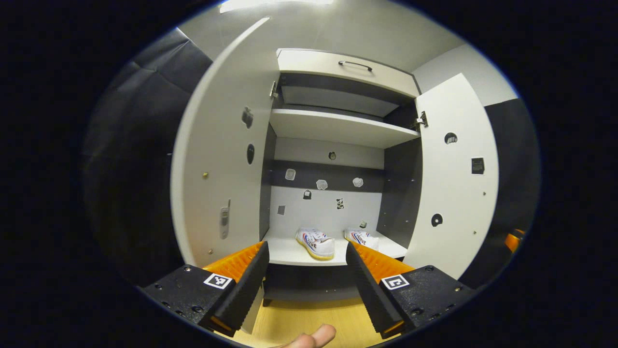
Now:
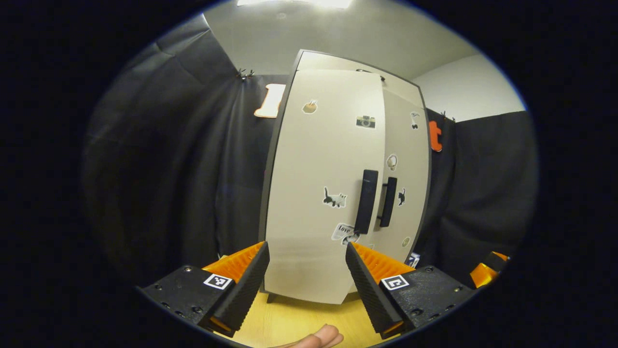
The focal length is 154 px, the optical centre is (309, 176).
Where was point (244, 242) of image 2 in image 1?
hidden
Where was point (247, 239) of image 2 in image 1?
hidden
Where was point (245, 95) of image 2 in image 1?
hidden
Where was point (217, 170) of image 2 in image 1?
hidden
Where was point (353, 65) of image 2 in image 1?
[335, 58]
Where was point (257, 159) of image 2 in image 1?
hidden
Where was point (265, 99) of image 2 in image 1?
hidden
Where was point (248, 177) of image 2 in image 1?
hidden
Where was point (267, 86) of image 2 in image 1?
hidden
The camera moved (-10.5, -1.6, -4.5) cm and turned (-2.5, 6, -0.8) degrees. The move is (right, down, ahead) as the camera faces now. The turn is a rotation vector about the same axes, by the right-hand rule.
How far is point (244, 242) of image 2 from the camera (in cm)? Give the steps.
In image 1: hidden, so can't triangulate
Estimated depth ≈ 81.2 cm
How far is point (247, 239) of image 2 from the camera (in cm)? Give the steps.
In image 1: hidden, so can't triangulate
Estimated depth ≈ 81.5 cm
